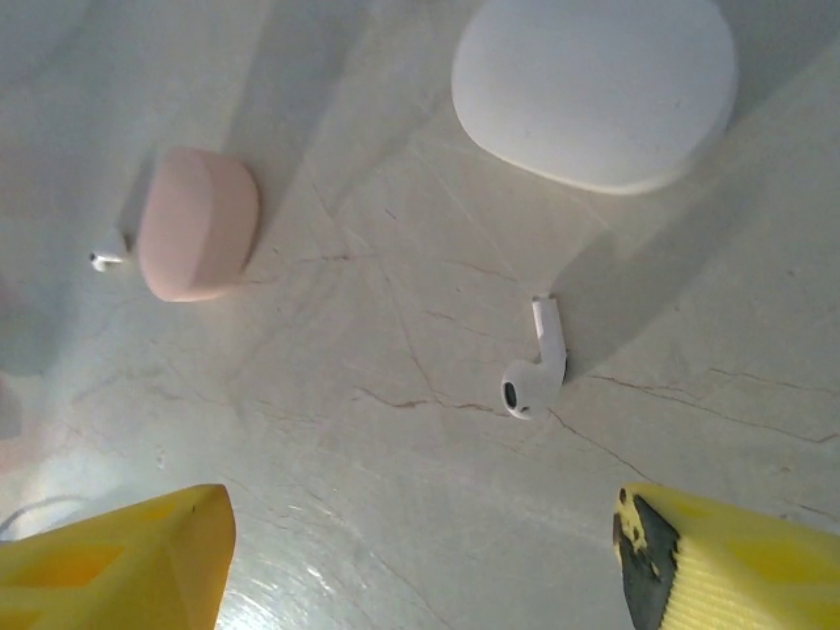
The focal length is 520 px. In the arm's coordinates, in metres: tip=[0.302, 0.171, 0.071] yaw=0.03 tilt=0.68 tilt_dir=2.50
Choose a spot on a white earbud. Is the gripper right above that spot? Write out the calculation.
White earbud: pixel (529, 383)
Going straight down, the gripper lands at: (537, 431)
Gap right in the picture ~ 0.002 m
Gap up in the picture ~ 0.015 m
Picture right, in the arm's axes = (cos(yaw), sin(yaw)) = (cos(0.03), sin(0.03)) = (1.000, 0.030)
Picture up, in the arm's axes = (-sin(yaw), cos(yaw)) = (-0.030, 1.000)
Move = gap right * picture right + gap up * picture up = 0.002 * (1.000, 0.030) + 0.015 * (-0.030, 1.000) = (0.002, 0.015) m
Goal = tip + move = (0.302, 0.171) + (0.002, 0.015) = (0.304, 0.186) m
Distance to move = sqrt(0.002**2 + 0.015**2) = 0.015 m
Lined up (within 0.02 m)? 0.015 < 0.02, so yes
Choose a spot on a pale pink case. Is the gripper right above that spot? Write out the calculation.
Pale pink case: pixel (202, 204)
Going straight down, the gripper lands at: (537, 431)
Gap right in the picture ~ -0.112 m
Gap up in the picture ~ 0.070 m
Picture right, in the arm's axes = (cos(yaw), sin(yaw)) = (cos(0.03), sin(0.03)) = (1.000, 0.030)
Picture up, in the arm's axes = (-sin(yaw), cos(yaw)) = (-0.030, 1.000)
Move = gap right * picture right + gap up * picture up = -0.112 * (1.000, 0.030) + 0.070 * (-0.030, 1.000) = (-0.114, 0.067) m
Goal = tip + move = (0.302, 0.171) + (-0.114, 0.067) = (0.188, 0.238) m
Distance to move = sqrt((-0.114)**2 + 0.067**2) = 0.132 m
Lined up (within 0.02 m)? 0.132 >= 0.02, so no
